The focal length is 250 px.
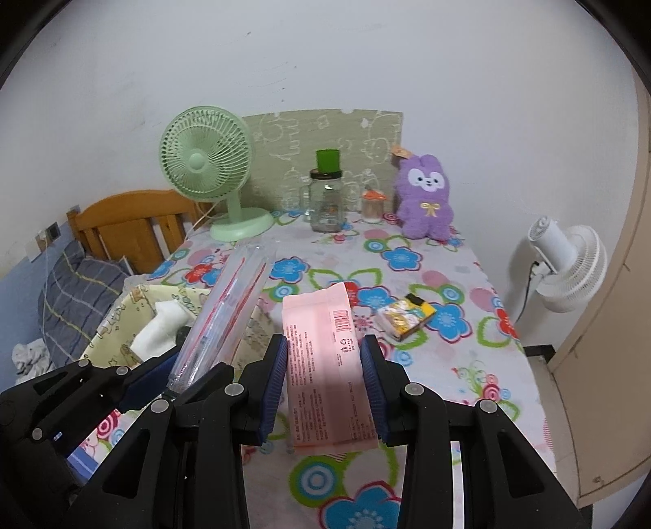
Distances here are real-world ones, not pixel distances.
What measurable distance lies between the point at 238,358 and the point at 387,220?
53.5cm

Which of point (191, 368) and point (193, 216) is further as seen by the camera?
point (193, 216)

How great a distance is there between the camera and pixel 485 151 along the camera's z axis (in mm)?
513

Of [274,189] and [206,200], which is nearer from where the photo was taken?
[206,200]

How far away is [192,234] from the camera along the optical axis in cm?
61.6

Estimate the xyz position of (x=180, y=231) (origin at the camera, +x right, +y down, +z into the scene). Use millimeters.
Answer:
(-497, -167, 764)

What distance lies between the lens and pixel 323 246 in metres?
0.53

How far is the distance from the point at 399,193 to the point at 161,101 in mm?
764

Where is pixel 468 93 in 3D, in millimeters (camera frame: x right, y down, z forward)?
(371, -475, 427)

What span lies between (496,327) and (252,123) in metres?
0.71

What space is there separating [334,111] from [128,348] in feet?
2.12

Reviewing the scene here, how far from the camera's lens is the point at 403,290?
0.40 m

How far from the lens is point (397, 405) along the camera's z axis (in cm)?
7.2

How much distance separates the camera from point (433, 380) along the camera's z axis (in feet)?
0.87

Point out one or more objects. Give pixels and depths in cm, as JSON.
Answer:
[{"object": "pink pouch", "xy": [324, 346], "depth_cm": 12.1}, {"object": "tabletop", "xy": [448, 366], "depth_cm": 27.8}]

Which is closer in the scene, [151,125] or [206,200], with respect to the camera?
[206,200]

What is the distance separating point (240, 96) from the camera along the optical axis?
1.676 ft

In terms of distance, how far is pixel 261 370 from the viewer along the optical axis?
9.0 cm
